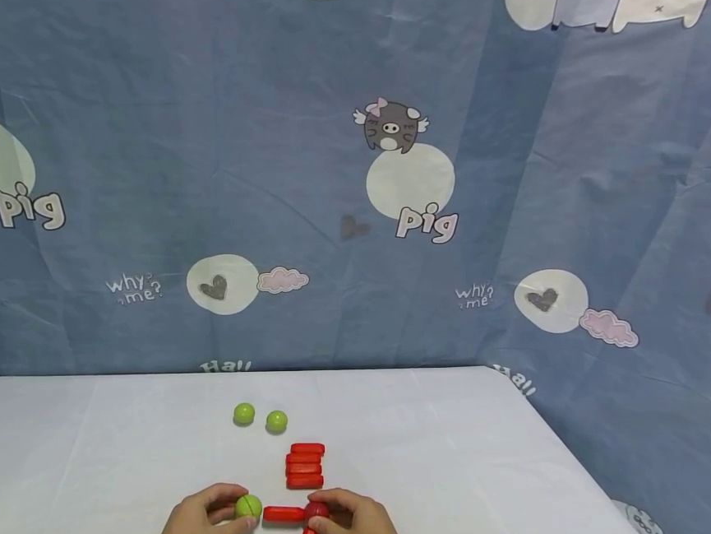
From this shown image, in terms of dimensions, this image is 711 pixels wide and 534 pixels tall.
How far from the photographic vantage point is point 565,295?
74.3cm

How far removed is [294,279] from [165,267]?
223 mm

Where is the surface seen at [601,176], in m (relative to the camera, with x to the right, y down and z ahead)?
(0.371, -0.154, 0.666)

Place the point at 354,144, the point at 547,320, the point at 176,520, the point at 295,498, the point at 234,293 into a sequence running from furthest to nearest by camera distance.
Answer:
the point at 547,320 > the point at 234,293 > the point at 354,144 > the point at 295,498 > the point at 176,520

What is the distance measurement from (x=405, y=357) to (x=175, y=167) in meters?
0.602

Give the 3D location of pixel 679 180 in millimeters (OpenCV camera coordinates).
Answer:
(418, -126, 584)

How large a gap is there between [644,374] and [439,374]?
323 mm

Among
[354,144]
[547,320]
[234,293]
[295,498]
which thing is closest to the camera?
[295,498]

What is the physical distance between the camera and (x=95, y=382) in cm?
65.1

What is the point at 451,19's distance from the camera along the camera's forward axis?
529mm

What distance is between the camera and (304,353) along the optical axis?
0.790 metres

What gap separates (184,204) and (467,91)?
1.454 feet

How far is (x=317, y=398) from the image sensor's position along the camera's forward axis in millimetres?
718

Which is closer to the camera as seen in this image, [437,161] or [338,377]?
[437,161]

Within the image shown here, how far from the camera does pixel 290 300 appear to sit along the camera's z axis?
0.728 meters

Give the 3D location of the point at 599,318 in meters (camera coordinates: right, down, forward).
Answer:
(0.384, 0.092, 0.693)

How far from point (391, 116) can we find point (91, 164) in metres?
0.434

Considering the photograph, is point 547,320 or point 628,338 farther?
point 547,320

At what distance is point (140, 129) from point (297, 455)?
1.872 ft

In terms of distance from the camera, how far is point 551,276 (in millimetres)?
754

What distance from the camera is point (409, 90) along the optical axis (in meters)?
0.563

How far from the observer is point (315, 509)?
0.504 metres

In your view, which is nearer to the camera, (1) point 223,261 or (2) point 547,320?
(1) point 223,261
